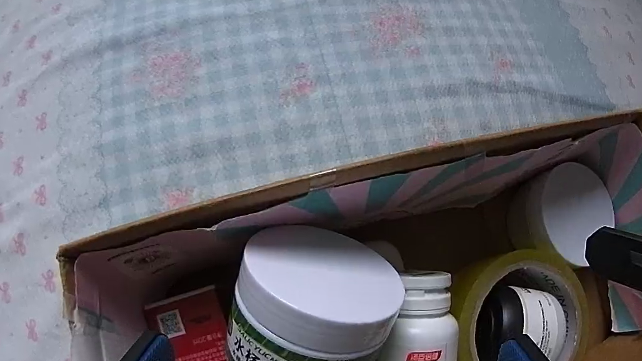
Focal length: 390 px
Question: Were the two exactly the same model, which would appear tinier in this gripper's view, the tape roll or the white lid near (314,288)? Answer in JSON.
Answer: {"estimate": "the tape roll"}

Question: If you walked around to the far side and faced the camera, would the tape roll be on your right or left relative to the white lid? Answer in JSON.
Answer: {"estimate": "left"}

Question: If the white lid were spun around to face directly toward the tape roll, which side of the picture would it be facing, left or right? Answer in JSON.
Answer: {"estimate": "right"}

